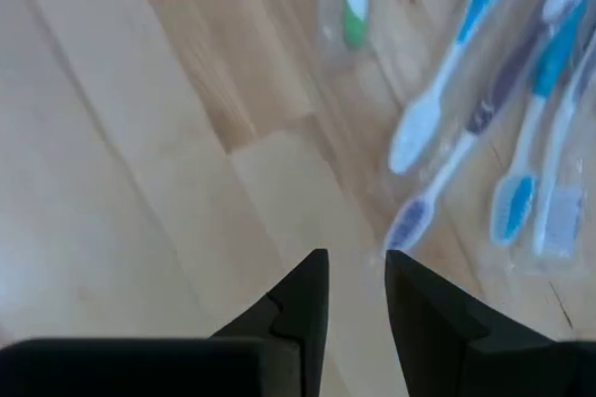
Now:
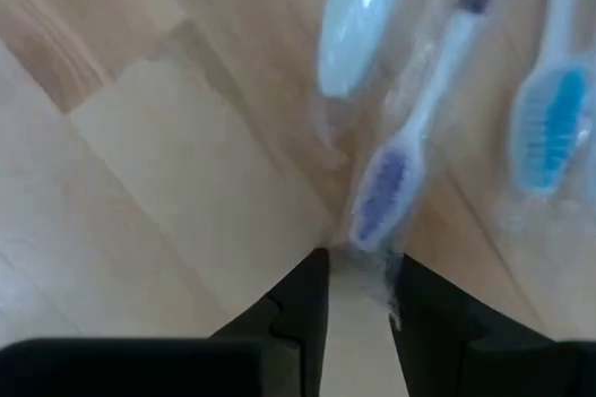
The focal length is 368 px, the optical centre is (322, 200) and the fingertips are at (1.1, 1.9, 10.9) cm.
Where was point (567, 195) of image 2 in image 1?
[519, 245]
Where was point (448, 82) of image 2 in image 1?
[456, 167]
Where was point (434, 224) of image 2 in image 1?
[439, 255]
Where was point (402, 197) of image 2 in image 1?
[419, 228]
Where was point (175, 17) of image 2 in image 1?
[305, 109]
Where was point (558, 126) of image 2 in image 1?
[516, 207]
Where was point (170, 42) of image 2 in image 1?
[300, 123]
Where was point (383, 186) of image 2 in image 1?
[409, 220]
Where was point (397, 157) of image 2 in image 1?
[420, 204]
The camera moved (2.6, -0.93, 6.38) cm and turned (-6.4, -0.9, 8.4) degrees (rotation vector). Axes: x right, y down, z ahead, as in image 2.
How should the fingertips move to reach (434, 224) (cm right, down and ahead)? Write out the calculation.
Same point in image 1: (439, 255)
Lens distortion: small
Without the rotation = (439, 255) rotated by (6.4, 0.9, -8.4) degrees = (448, 196)
Disparity in y = 196 - 224 = -28 px
Pixels from centre = 196 - 200 = -4 px
Depth = (focal length × move down - pixels from centre × move ahead) / disparity = (368 × (-0.93) - (-4) × 6.38) / (-28) = (-342.24 - (-25.52)) / (-28) = -316.72 / (-28) = 11.3 cm
Right of the camera = (x - centre x) × depth / focal length = (434 - 322) × 11.3 / 368 = 3.4 cm
Down from the camera = (y - centre y) × depth / focal length = (224 - 200) × 11.3 / 368 = 0.7 cm
From the fingertips = (right, down, depth) - fingertips = (3.4, 0.7, 11.3) - (1.1, 1.9, 10.9) = (2.3, -1.2, 0.4) cm
Is that point where the fingertips would close? maybe
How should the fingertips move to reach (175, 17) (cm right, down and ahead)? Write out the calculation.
Same point in image 1: (305, 109)
Lens distortion: small
Without the rotation = (305, 109) rotated by (6.4, 0.9, -8.4) degrees = (294, 67)
Disparity in x = 294 - 175 = 119 px
Pixels from centre = 294 - 322 = -28 px
Depth = (focal length × move right - pixels from centre × move ahead) / disparity = (368 × 2.6 - (-28) × 6.38) / 119 = (956.8 - (-178.64)) / 119 = 1135.44 / 119 = 9.5 cm
Right of the camera = (x - centre x) × depth / focal length = (175 - 322) × 9.5 / 368 = -3.8 cm
Down from the camera = (y - centre y) × depth / focal length = (17 - 200) × 9.5 / 368 = -4.7 cm
From the fingertips = (right, down, depth) - fingertips = (-3.8, -4.7, 9.5) - (1.1, 1.9, 10.9) = (-4.9, -6.6, -1.4) cm
Is that point where the fingertips would close? no
